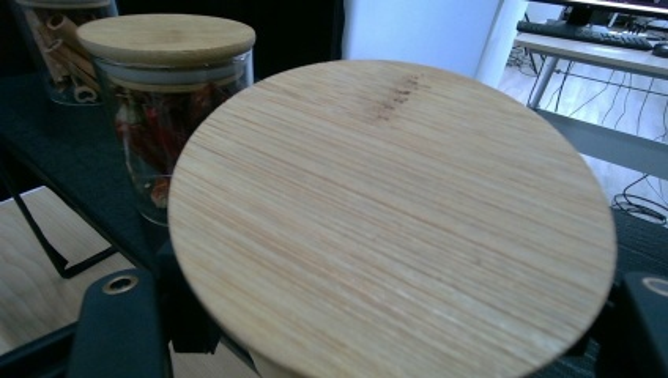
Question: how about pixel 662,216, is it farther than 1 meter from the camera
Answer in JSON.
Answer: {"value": true}

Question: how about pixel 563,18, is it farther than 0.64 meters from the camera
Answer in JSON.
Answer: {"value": true}

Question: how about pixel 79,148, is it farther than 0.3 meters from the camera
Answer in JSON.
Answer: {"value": false}

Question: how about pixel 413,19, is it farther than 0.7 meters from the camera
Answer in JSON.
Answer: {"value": true}

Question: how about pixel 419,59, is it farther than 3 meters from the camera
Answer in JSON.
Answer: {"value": false}

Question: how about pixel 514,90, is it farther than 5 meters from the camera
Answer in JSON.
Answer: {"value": false}

